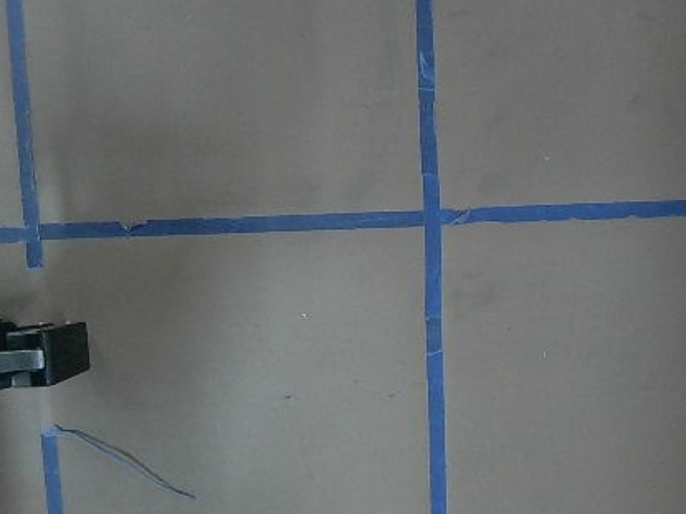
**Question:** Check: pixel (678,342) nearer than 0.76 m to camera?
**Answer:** yes

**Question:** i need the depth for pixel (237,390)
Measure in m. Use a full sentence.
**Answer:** From where the picture was taken, pixel (237,390) is about 0.487 m away.

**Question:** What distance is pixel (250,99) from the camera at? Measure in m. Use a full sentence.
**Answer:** Seen from the camera, pixel (250,99) lies at a depth of 0.470 m.

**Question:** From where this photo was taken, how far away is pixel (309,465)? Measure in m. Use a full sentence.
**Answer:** Along the camera's viewing axis, pixel (309,465) is 0.490 m out.

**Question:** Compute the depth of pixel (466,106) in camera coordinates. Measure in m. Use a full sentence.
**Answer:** Relative to the camera, pixel (466,106) sits at a depth of 0.464 m.

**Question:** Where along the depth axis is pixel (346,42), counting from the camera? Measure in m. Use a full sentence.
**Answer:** Pixel (346,42) is at a depth of 0.463 m.

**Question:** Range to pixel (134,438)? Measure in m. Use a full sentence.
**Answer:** The picture puts pixel (134,438) at a depth of 0.493 m.

